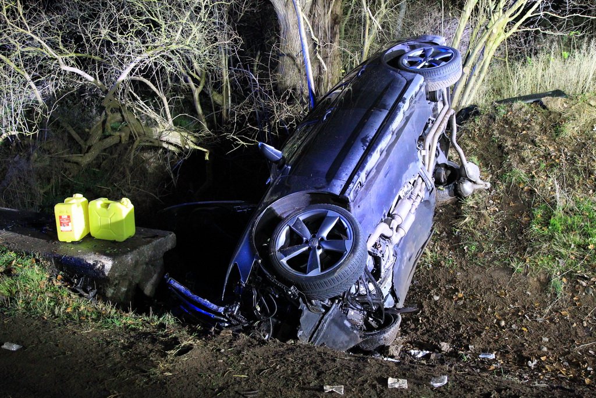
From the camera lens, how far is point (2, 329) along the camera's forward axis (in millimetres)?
3928

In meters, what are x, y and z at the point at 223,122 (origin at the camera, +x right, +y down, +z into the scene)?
(-1.15, -1.19, 8.00)

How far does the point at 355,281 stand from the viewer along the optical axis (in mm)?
3676

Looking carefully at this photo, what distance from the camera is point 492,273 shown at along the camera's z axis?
5188 millimetres

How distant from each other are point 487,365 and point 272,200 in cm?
218

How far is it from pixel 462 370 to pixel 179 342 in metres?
2.12

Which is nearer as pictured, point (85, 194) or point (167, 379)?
point (167, 379)

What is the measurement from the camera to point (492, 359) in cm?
425

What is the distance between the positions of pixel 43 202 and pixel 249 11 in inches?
173

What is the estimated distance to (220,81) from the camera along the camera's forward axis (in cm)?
801

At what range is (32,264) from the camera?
15.7ft

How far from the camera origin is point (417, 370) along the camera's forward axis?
11.9 feet

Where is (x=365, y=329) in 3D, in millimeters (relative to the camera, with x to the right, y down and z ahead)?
(539, 1035, 4117)

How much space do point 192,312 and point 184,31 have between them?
447 cm

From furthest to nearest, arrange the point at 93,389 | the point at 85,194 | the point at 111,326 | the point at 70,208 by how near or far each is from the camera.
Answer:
the point at 85,194 > the point at 70,208 > the point at 111,326 > the point at 93,389

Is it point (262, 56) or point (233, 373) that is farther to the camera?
point (262, 56)

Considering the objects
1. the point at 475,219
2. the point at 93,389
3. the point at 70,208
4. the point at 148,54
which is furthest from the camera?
the point at 148,54

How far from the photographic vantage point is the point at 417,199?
4738 mm

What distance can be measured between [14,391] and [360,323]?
2402 millimetres

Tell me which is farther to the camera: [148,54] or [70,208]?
[148,54]

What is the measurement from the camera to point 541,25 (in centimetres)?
918

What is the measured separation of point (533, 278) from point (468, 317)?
2.61 ft

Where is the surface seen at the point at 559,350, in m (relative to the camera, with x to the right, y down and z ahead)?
(2.16, 1.25, 4.29)
